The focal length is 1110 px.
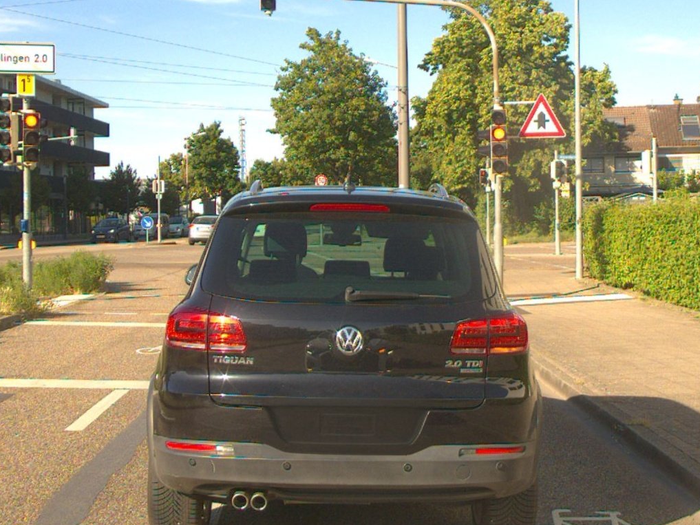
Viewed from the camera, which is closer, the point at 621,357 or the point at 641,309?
the point at 621,357

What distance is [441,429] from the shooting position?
461 centimetres

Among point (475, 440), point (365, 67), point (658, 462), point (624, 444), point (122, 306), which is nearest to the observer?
point (475, 440)

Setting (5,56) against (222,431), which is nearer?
(222,431)

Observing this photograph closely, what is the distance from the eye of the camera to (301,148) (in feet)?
221

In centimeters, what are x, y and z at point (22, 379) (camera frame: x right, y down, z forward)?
(-303, 103, 1040)

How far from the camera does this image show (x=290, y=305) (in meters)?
4.74

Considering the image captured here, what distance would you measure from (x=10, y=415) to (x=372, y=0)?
12.5m

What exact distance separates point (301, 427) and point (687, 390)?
18.2ft

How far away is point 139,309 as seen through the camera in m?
18.1

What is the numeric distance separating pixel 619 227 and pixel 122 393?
1295 centimetres

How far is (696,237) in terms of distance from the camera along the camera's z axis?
621 inches

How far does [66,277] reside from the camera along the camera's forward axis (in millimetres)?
21841

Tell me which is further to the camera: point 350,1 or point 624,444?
point 350,1

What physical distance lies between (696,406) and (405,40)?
4432 cm

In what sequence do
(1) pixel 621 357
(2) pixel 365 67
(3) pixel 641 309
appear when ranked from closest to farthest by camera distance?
(1) pixel 621 357 < (3) pixel 641 309 < (2) pixel 365 67

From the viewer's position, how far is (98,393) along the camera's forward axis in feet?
31.7

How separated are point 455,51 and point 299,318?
46455mm

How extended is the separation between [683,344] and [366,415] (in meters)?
8.31

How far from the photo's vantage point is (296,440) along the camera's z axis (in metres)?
4.60

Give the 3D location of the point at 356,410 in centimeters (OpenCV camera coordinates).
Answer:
(3, 58, 462)

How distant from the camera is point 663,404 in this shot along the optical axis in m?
8.58

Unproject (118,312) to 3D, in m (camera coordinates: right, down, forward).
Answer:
(-3.65, 0.74, 17.68)
